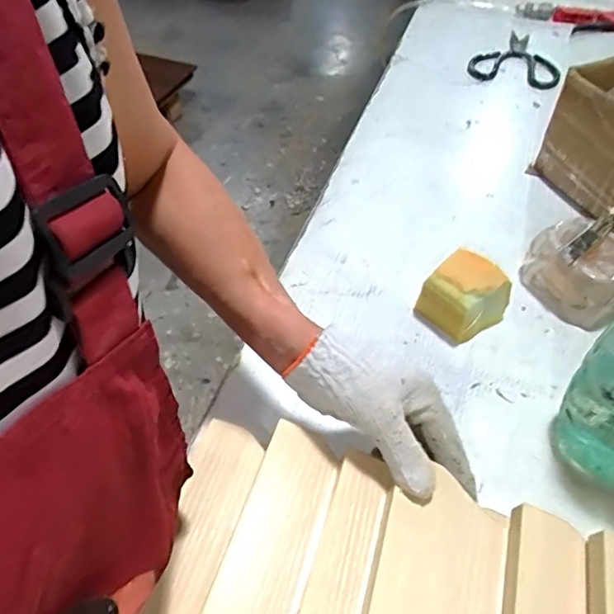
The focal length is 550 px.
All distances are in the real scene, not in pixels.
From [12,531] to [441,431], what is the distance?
0.263 metres

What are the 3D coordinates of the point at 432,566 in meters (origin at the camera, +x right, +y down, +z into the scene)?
(0.076, 0.158, 0.336)

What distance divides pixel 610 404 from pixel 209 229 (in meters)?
0.309

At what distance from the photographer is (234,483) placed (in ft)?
1.403

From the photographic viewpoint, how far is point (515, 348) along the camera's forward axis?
52.5 centimetres

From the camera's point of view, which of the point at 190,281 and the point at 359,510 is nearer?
the point at 359,510

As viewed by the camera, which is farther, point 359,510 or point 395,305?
point 395,305

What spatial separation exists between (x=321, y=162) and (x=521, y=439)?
6.119 ft

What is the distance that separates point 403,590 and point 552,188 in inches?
20.78

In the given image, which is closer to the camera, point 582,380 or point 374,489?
point 374,489

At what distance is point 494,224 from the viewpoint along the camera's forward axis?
659 millimetres

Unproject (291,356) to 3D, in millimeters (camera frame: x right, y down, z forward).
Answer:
(-10, 34, 374)

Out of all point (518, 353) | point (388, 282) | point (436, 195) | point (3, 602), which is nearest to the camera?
point (3, 602)

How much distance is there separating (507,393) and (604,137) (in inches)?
12.39

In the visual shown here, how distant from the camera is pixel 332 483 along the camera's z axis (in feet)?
1.220

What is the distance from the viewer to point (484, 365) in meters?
0.510

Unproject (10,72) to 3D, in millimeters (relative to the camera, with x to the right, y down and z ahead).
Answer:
(-87, -69, 161)

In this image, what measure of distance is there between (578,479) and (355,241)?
323 mm

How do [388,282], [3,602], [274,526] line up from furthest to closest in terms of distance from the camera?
[388,282], [274,526], [3,602]

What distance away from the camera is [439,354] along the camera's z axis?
51.6 centimetres

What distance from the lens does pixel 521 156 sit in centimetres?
72.1

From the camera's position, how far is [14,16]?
15.9 cm

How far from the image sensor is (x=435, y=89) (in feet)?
2.847
